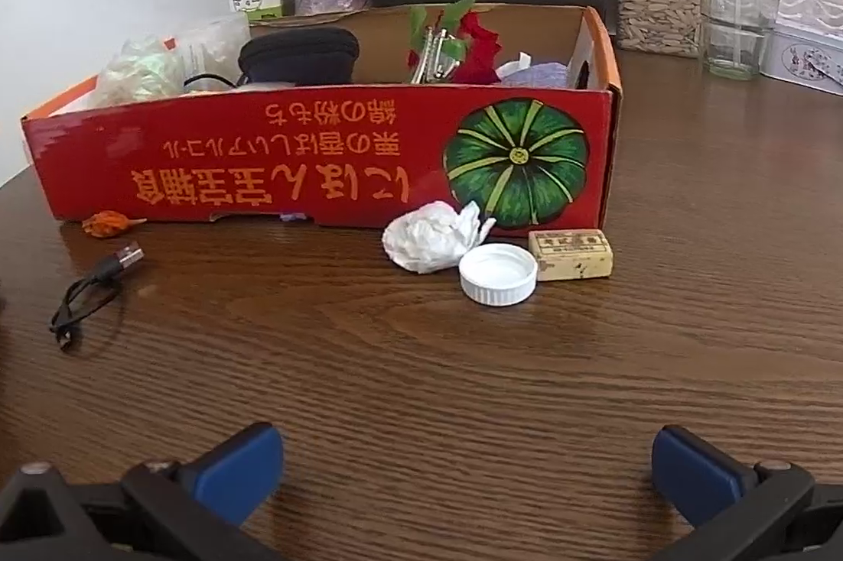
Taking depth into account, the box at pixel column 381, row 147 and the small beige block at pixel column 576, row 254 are 9 cm apart.
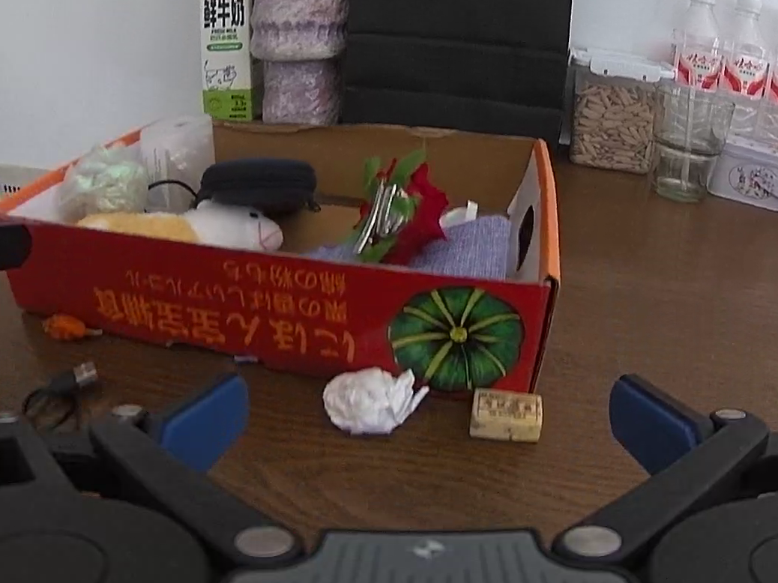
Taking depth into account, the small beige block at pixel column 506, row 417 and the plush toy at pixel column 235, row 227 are 20 cm apart.
